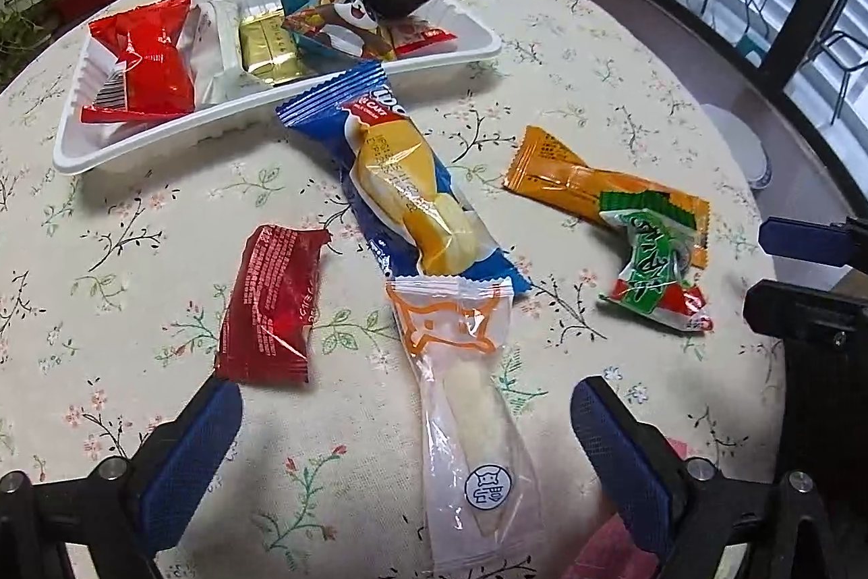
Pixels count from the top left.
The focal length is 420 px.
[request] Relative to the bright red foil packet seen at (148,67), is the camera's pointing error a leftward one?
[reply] no
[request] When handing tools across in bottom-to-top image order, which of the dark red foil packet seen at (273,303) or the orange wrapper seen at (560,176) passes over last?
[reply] the orange wrapper
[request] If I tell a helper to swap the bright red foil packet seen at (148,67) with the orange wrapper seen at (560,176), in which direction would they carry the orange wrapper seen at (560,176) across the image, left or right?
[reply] left
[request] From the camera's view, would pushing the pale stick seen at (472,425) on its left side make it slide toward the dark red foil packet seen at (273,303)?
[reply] no
